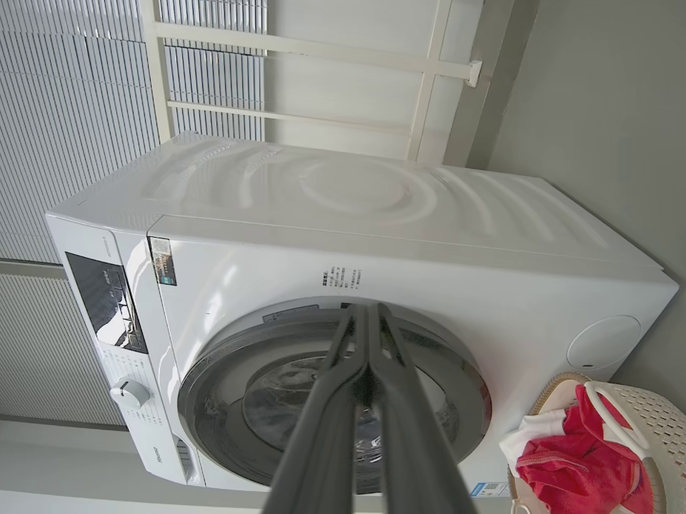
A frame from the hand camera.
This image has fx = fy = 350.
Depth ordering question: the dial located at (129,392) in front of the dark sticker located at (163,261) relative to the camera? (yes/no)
no
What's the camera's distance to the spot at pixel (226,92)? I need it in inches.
47.9in
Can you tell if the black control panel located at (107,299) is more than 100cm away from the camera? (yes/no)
no
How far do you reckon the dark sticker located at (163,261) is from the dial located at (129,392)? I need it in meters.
0.254m
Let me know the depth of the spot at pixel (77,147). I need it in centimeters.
134.4cm
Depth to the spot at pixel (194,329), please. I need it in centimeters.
46.9cm
